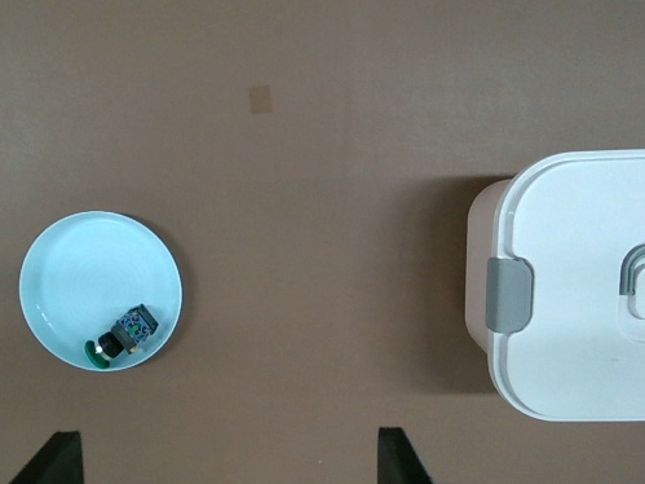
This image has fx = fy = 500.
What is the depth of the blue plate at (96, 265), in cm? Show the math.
True size ≈ 18.7 cm
Edge pixels: (20, 291), (181, 291)
Apparent size = 181 - 20 = 161 px
Depth = focal length * true size / apparent size = 500 * 18.7 / 161 = 58.1 cm
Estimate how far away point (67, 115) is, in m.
0.563
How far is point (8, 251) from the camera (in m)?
0.584
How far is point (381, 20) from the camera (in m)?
0.544
